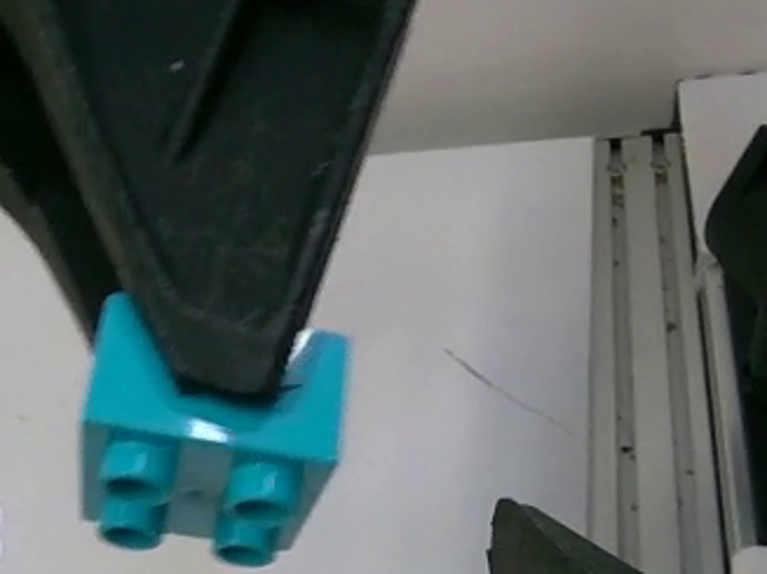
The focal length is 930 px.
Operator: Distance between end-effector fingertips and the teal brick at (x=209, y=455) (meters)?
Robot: My estimate: 0.039 meters.
